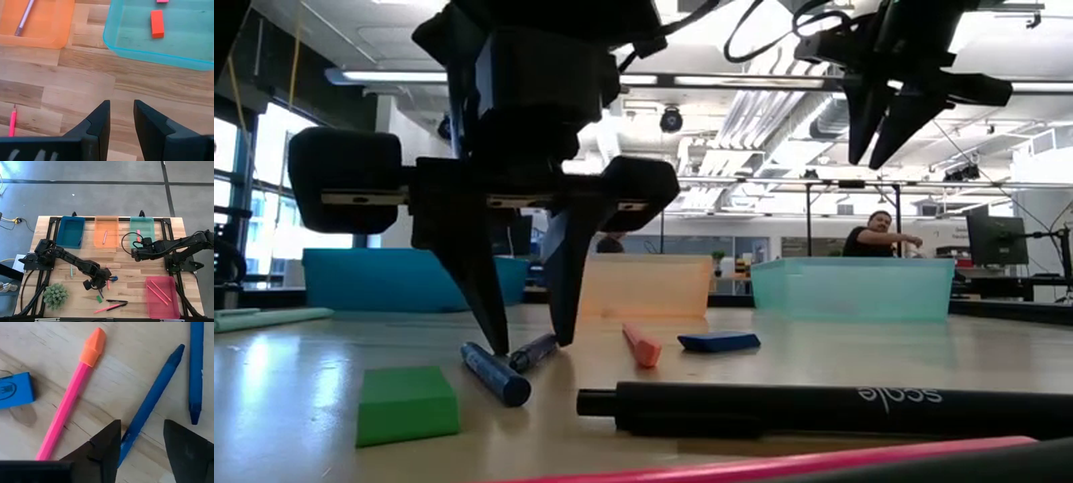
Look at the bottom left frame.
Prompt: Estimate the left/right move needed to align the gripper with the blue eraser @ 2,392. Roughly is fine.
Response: Just about 0.09 m to the left.

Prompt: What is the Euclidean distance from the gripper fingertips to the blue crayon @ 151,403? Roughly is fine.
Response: Distance is 0.02 m.

